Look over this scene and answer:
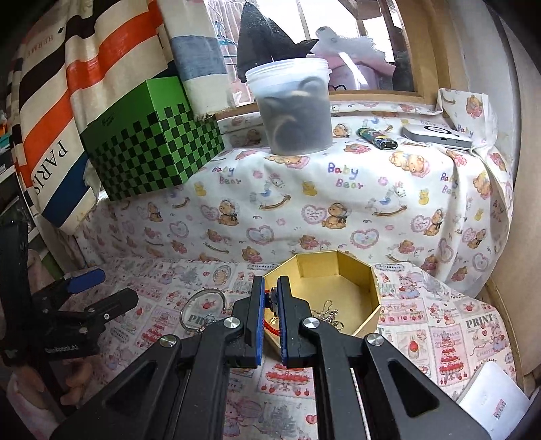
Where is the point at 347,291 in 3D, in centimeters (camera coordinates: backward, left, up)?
(-21.8, -8.8, -7.2)

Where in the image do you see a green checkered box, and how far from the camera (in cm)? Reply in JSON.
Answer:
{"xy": [152, 149], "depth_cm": 19.8}

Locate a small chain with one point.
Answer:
[330,313]

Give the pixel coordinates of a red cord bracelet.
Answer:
(272, 328)

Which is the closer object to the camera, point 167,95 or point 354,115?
point 167,95

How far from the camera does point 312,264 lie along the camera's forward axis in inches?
9.57

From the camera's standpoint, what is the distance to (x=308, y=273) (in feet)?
0.82

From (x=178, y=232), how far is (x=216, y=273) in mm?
89

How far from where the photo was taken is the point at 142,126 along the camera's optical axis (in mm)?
180

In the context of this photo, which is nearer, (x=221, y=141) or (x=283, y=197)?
(x=283, y=197)

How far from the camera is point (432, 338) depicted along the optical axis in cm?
14.4

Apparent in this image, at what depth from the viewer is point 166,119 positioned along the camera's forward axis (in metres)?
0.19

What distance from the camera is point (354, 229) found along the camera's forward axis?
23.4cm

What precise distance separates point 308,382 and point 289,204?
188 mm

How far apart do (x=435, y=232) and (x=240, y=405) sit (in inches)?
11.35

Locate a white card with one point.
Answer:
(490, 403)

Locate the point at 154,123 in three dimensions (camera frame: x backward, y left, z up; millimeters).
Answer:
(-177, 125, 113)

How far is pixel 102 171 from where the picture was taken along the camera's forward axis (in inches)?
9.17

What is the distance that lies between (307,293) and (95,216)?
452 millimetres

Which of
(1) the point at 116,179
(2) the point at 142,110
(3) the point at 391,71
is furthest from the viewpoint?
(3) the point at 391,71

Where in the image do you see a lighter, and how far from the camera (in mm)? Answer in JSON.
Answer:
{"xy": [377, 137], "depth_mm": 197}

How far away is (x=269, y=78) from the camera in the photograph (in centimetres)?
16.7

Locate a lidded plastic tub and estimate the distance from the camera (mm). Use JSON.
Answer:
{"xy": [292, 105], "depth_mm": 183}
